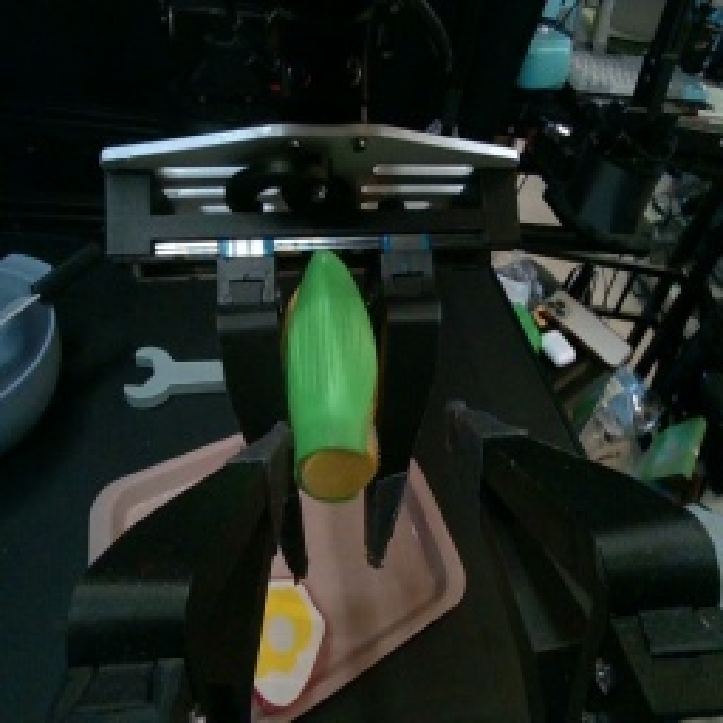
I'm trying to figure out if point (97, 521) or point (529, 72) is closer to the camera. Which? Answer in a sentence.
Checking point (97, 521) against point (529, 72), the one with less depth is point (97, 521).
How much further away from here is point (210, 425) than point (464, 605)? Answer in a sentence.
Compared with point (464, 605), point (210, 425) is farther from the lens by 4.8 cm.
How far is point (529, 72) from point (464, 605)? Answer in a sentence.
The segment joining point (529, 72) and point (464, 605) has a length of 77.5 cm.
